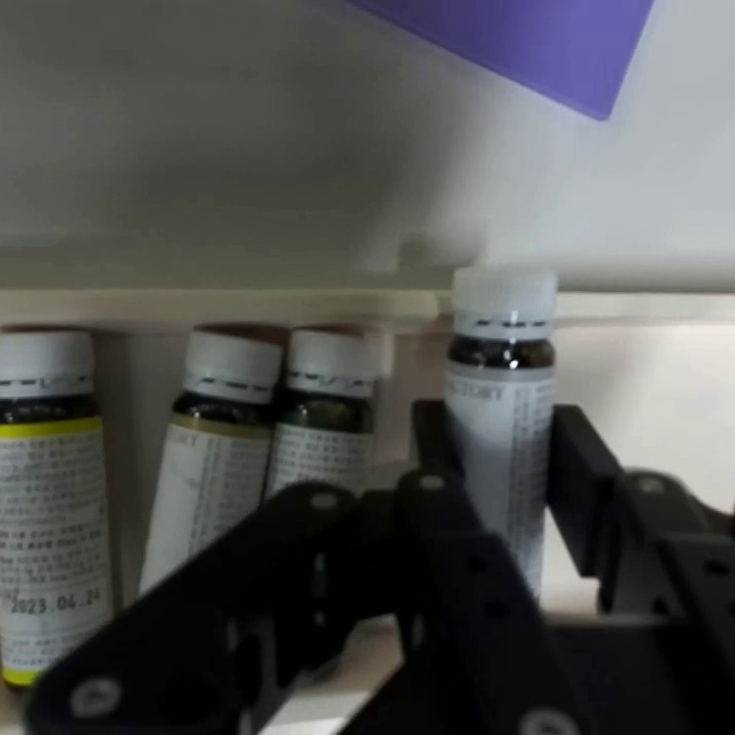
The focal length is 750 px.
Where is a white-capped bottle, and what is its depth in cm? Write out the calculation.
Location: (501, 397)
Endpoints: (451, 428), (548, 434)
Size in the image = √((548 - 451)² + (434 - 428)²) = 97 px
Physical size ≈ 2.0 cm
Depth = focal length × physical size / size in the image = 750 × 2.0 / 97 = 15.5 cm
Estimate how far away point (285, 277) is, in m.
0.191
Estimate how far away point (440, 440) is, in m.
0.148
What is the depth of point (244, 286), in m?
0.189
